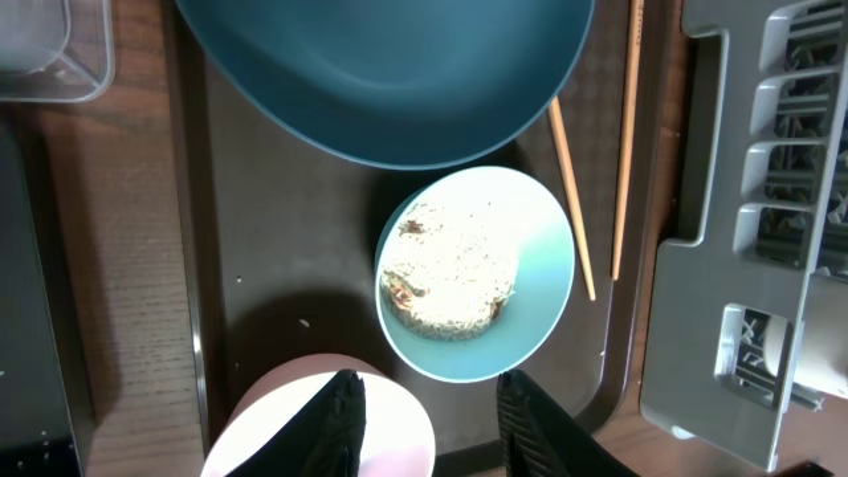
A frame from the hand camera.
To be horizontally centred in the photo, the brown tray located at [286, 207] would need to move right.
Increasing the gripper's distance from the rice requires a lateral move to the left.
